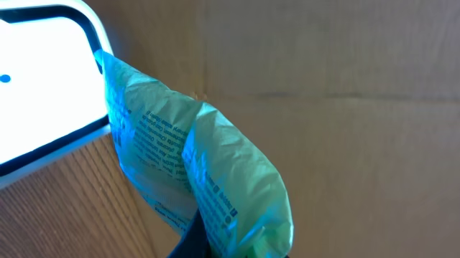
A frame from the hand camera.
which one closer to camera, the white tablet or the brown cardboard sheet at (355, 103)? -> the white tablet
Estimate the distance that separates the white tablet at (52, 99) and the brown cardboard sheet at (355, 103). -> ~208 millimetres
